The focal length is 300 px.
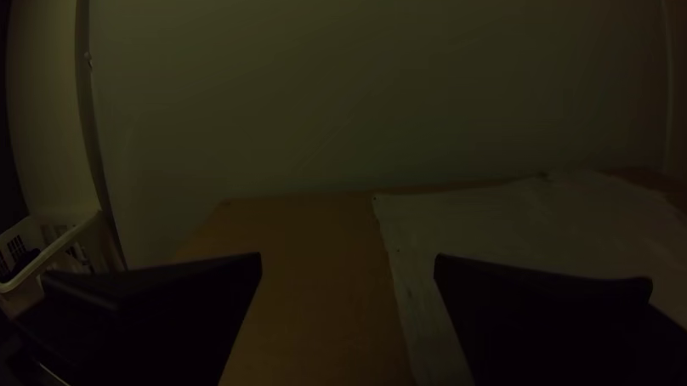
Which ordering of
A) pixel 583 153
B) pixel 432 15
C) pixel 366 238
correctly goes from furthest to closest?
pixel 583 153
pixel 432 15
pixel 366 238

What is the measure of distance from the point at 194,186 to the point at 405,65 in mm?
501

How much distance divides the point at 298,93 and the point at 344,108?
0.093 m

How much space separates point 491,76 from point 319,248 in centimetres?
47.7

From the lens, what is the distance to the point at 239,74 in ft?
1.651

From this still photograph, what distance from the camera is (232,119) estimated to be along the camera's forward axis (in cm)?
53.5

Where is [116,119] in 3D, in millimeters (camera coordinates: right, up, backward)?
(-534, 168, -519)

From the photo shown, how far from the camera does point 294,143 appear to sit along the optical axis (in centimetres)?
55.7

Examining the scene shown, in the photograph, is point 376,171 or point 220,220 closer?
point 220,220

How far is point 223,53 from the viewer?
486 mm

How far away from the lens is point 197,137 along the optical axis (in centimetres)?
54.4

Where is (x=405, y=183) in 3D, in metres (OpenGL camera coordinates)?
(0.126, 0.020, -0.594)

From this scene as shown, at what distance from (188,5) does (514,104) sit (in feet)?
2.349

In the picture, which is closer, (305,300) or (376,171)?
(305,300)

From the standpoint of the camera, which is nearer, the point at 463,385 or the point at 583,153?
the point at 463,385

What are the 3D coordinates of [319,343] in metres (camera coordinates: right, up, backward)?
(-0.021, -0.130, -0.228)

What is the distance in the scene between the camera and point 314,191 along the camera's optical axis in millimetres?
593

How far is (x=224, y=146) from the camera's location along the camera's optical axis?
55.3cm

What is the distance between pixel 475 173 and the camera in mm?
591

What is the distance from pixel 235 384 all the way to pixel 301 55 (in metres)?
0.511

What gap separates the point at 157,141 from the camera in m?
0.542

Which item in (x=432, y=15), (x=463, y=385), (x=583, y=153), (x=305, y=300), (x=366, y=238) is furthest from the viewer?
(x=583, y=153)

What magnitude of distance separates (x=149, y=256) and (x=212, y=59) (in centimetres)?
53.2
